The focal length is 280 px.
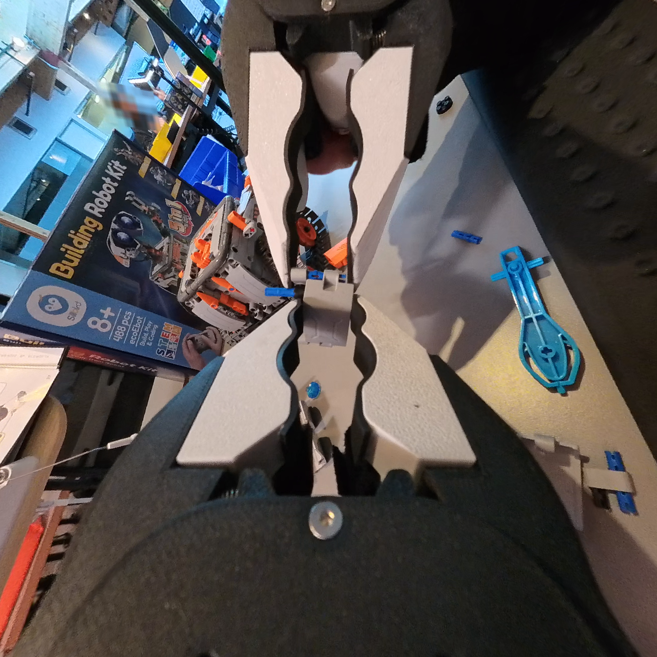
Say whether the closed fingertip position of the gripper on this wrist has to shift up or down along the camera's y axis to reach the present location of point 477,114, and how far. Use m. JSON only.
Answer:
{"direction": "up", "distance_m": 0.181}

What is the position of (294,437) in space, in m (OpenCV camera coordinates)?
(-0.009, 0.030, 0.076)

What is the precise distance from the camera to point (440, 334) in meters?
0.205

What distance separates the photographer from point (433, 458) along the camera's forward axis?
0.063m

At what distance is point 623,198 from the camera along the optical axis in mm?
143

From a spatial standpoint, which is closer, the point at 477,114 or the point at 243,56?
the point at 243,56

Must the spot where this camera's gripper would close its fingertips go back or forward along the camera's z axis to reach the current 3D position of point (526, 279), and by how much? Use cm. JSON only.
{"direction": "forward", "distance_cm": 1.8}

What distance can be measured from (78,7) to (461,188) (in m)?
8.280

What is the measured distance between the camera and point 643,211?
0.446ft

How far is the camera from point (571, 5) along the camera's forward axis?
0.191 m

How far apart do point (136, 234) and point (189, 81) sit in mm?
3171

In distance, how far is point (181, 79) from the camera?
2.466 m

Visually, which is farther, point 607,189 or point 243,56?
point 607,189

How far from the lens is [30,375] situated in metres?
0.266

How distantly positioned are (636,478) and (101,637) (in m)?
0.189

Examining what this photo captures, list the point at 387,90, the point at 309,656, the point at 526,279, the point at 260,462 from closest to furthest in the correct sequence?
1. the point at 309,656
2. the point at 260,462
3. the point at 387,90
4. the point at 526,279

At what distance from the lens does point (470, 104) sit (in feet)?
0.861

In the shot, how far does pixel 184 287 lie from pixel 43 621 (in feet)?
0.901

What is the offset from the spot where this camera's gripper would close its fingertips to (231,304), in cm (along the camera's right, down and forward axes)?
(-10.5, -1.1, 14.7)

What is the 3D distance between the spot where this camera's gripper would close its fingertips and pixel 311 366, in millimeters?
145

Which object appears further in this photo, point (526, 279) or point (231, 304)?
point (231, 304)

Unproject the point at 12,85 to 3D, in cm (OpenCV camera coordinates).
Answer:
(-567.2, -437.5, 495.3)

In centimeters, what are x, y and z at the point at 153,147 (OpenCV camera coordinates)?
(-142.8, -147.5, 224.8)

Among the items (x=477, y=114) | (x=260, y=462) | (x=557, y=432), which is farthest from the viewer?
(x=477, y=114)

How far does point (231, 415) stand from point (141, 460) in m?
0.021

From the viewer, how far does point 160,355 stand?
35.6cm

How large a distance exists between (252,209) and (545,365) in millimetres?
264
